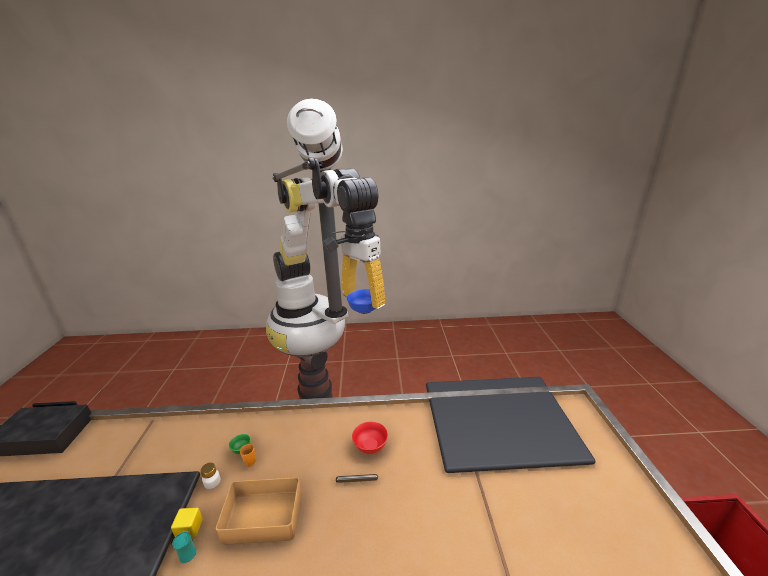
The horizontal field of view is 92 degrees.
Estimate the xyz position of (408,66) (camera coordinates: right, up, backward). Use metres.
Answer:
(0.163, 1.478, -2.489)

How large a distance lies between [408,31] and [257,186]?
146.9cm

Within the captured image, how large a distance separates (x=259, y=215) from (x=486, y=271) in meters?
1.90

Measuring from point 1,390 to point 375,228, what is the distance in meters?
2.91

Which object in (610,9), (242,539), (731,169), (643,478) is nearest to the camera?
(242,539)

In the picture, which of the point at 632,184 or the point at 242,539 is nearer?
the point at 242,539

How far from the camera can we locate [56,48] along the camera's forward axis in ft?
7.72

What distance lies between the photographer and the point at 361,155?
272.0 centimetres

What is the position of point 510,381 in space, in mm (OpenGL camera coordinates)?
(469, -347, -1382)

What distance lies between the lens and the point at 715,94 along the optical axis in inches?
92.12

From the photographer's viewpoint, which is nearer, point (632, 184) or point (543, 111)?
point (543, 111)

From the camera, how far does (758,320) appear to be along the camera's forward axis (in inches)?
84.17

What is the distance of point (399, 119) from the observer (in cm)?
262.8

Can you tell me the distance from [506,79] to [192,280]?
2.83 m

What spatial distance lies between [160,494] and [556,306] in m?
3.22

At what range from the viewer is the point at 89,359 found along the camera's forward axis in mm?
2941

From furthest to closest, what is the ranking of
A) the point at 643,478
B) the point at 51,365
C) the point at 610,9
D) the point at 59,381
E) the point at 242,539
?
1. the point at 51,365
2. the point at 59,381
3. the point at 610,9
4. the point at 643,478
5. the point at 242,539

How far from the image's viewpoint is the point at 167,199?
279.0 centimetres

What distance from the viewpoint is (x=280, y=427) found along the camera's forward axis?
123.6cm

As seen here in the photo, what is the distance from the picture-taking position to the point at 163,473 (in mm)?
1068

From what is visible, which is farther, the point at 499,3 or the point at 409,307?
the point at 409,307

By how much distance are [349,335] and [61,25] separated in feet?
9.11

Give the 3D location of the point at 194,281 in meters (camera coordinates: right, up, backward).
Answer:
(-1.569, 0.054, -3.088)
